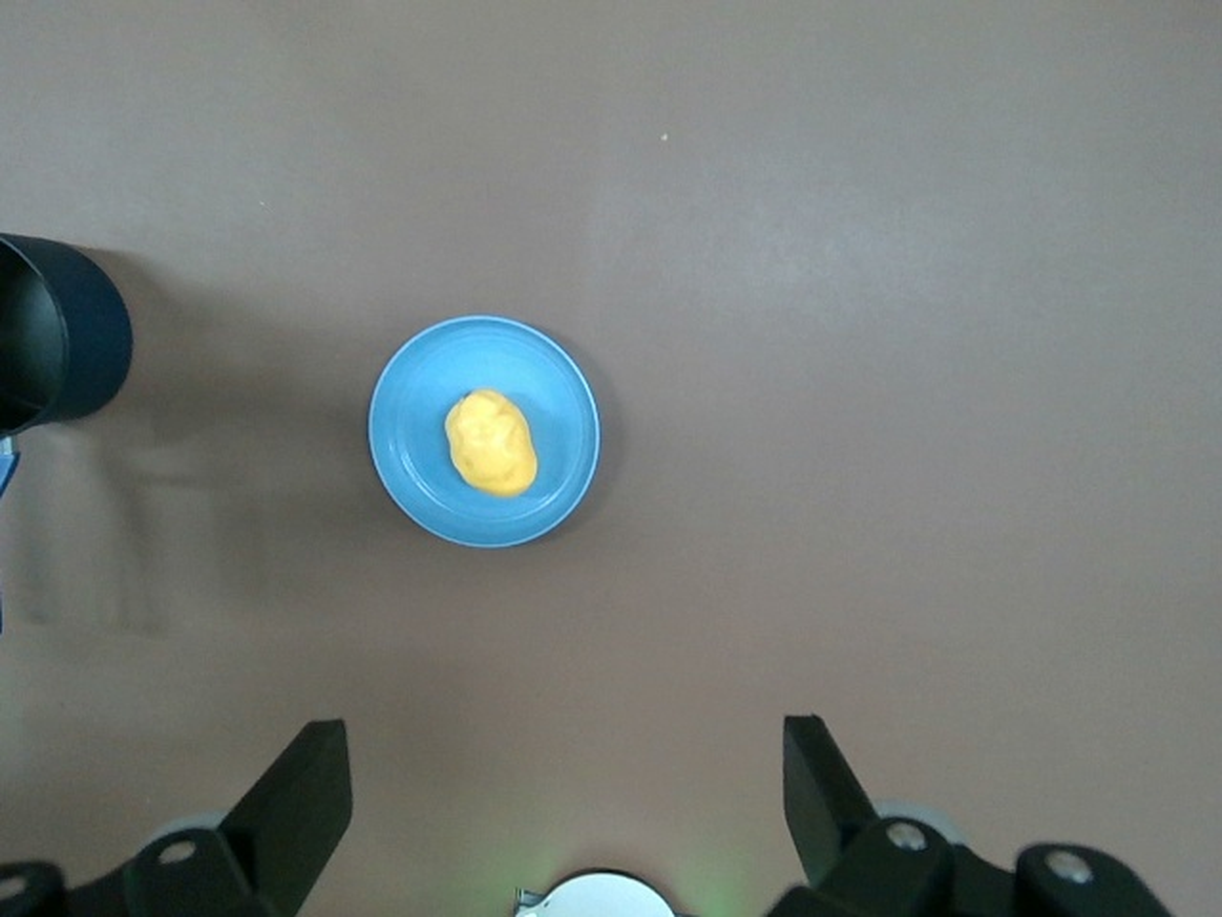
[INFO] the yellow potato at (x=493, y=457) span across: 0.065m
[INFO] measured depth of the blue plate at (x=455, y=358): 0.628m
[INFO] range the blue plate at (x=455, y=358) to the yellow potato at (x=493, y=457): 0.097m
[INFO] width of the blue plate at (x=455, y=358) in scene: 0.198m
